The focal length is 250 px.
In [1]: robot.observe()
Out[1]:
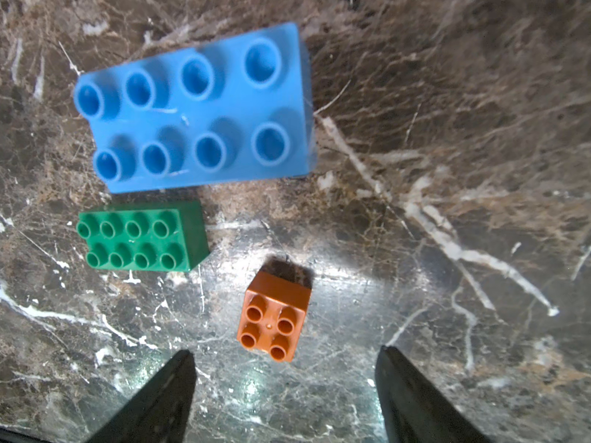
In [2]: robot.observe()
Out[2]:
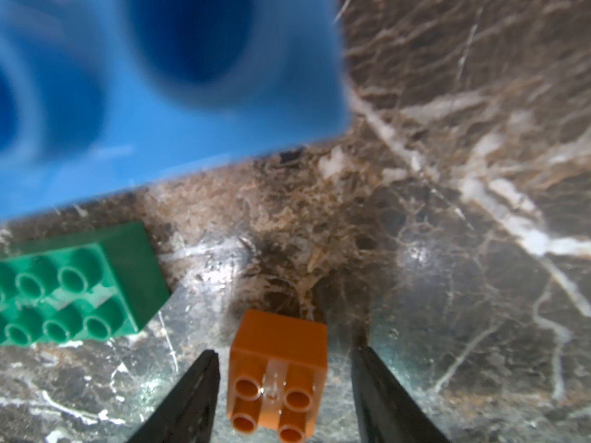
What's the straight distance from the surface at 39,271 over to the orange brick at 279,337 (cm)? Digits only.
7.8
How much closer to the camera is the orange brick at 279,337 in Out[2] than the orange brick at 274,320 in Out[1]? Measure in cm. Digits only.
4.1
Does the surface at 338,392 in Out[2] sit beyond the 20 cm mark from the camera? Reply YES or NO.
NO.
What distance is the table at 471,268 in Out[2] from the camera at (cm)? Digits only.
8.3
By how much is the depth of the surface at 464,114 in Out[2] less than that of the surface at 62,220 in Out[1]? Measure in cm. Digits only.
9.2
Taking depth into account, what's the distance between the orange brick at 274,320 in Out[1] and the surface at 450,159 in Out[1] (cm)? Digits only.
10.6
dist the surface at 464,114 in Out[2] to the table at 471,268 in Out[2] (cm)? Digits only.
4.5
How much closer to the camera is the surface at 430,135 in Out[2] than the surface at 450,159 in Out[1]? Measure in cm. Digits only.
3.7
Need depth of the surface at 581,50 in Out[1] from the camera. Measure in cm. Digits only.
9.1
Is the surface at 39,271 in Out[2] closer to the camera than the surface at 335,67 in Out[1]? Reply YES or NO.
YES.
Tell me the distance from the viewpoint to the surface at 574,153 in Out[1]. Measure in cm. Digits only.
10.0
